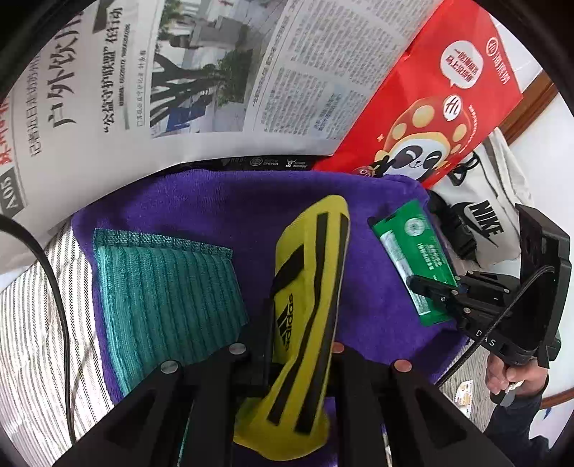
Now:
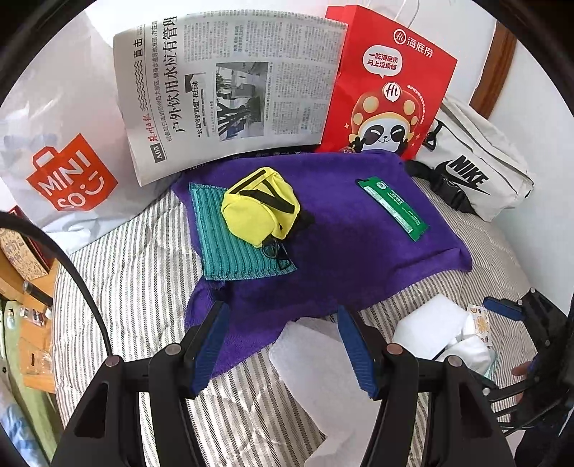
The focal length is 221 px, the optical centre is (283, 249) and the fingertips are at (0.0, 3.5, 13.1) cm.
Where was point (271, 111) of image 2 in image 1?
[269, 85]
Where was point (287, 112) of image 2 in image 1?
[300, 94]
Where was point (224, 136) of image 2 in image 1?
[161, 128]
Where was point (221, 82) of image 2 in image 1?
[174, 8]
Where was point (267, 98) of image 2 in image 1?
[268, 59]
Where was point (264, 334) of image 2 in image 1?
out of view
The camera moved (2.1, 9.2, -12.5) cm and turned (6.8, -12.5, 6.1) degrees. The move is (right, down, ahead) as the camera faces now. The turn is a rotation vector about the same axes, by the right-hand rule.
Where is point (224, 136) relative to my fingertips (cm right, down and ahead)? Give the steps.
Same point in image 1: (161, 128)
Lens distortion: too large to triangulate
Depth by eye ≈ 24.5 cm
Right of the camera ≈ -7.4 cm
Down from the camera ≈ -14.2 cm
From the fingertips = (right, down, depth) - fingertips = (-7.4, -14.2, 24.5) - (0.0, 3.5, 13.1) = (-7.4, -17.7, 11.4) cm
Between the fingers? no
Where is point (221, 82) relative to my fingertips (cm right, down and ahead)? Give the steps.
Same point in image 1: (174, 8)
Lens distortion: too large to triangulate
Depth by eye ≈ 19.1 cm
Right of the camera ≈ -7.1 cm
Down from the camera ≈ -19.2 cm
From the fingertips = (right, down, depth) - fingertips = (-7.1, -19.2, 19.1) - (0.0, 3.5, 13.1) = (-7.1, -22.7, 6.0) cm
Between the fingers? no
